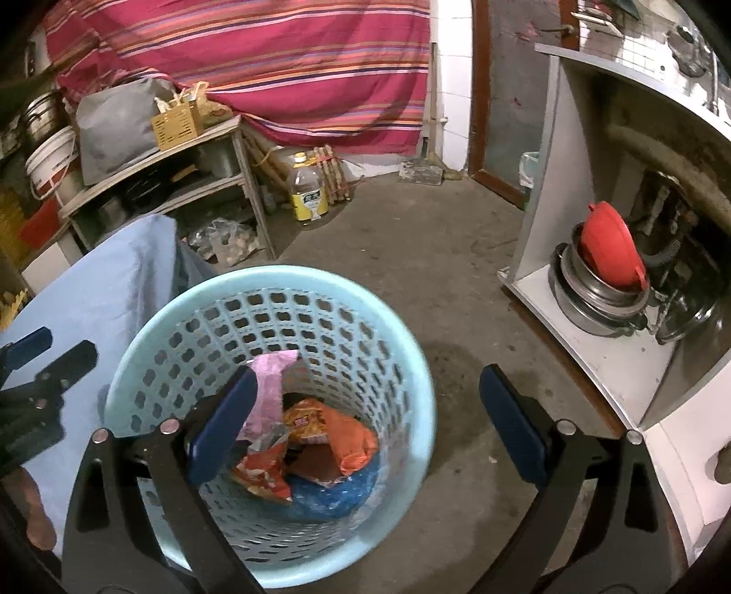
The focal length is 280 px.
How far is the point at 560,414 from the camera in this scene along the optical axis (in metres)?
0.570

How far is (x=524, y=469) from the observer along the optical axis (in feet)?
0.210

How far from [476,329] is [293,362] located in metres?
0.649

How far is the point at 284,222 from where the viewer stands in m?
1.267

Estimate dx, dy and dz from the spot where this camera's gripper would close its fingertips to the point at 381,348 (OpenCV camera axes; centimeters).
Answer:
(1.1, 0.8, 8.8)

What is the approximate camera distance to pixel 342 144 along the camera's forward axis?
4.205ft

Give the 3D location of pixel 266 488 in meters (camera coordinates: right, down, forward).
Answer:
(-0.102, 0.203, 0.226)

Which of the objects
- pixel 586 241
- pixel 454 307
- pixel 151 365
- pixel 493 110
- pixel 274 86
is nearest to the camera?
pixel 151 365

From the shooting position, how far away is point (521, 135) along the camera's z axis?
3.439 feet

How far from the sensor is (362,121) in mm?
1222

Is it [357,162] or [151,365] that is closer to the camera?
[151,365]

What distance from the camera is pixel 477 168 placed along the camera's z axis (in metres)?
1.413

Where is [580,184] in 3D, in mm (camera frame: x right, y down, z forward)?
(577, -286, 553)

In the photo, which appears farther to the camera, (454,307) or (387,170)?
(387,170)

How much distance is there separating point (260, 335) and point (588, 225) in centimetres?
67.2

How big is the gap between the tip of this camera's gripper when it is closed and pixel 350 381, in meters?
0.180

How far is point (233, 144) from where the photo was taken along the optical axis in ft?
2.412

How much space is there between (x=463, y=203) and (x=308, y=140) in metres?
0.818

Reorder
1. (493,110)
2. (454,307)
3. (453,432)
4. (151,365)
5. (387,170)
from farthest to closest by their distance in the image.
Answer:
(387,170) → (493,110) → (454,307) → (453,432) → (151,365)

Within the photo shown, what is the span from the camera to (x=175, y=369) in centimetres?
22.3

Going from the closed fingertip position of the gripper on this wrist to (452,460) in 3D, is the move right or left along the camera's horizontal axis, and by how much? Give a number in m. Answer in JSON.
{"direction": "right", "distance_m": 0.200}

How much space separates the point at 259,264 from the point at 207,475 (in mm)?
1095

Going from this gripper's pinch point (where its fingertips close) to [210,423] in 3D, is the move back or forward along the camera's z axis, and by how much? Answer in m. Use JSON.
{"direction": "back", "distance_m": 0.060}

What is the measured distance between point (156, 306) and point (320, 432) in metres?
0.256

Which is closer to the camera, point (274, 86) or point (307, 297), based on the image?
point (307, 297)

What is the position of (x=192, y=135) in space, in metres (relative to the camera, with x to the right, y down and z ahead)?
(-0.550, -0.497, 0.672)

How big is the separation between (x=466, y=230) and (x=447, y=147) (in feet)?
2.369
